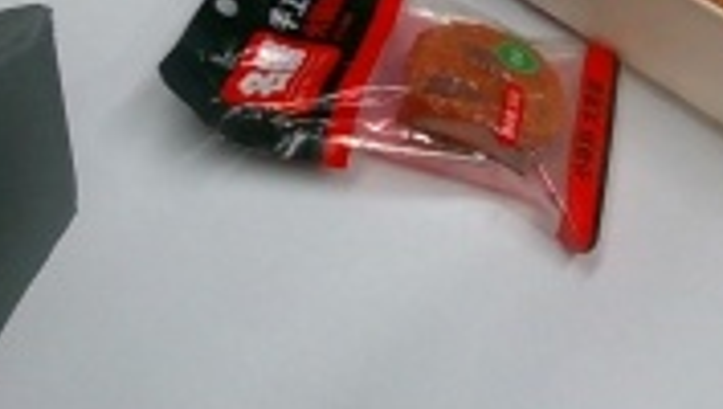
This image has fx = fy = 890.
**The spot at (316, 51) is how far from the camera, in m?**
0.315 m

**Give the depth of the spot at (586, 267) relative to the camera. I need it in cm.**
29.0 cm

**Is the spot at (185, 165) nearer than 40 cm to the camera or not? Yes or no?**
yes

